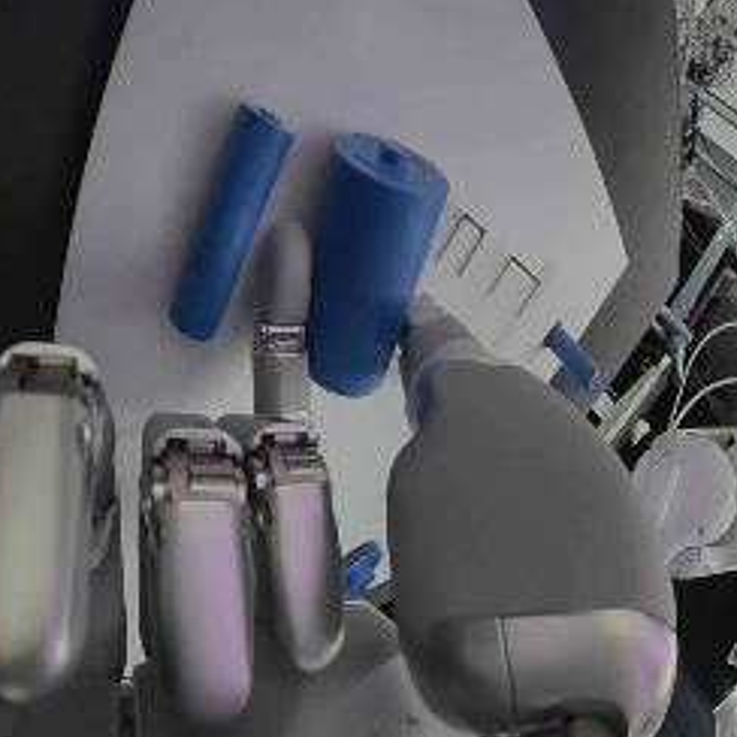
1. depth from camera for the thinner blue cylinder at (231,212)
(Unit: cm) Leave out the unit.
9.1
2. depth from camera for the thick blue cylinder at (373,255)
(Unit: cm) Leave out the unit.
10.2
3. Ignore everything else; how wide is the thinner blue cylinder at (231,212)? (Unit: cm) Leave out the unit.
1.5
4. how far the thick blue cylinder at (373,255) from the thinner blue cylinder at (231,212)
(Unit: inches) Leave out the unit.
1.4
